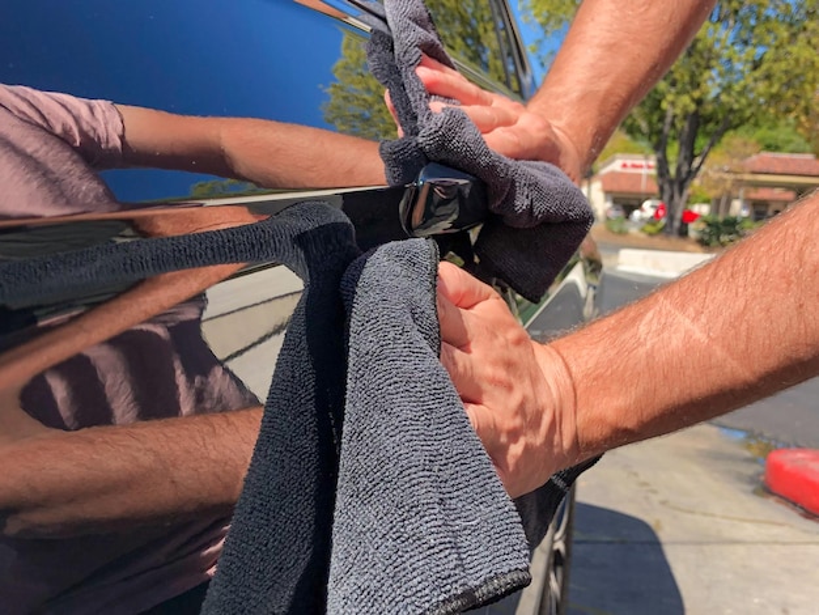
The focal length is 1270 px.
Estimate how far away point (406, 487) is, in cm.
67.7
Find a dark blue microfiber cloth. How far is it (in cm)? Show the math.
Pixel: (414, 459)
Edges: (385, 245), (435, 611)
Span in pixels = sqrt((435 - 385)^2 + (611 - 245)^2) = 369 px
Actual span: about 20.0 cm
Depth = focal length * actual span / span in pixels = 1270 * 20.0 / 369 = 68.8 cm
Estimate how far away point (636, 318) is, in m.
0.938
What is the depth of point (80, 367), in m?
0.680
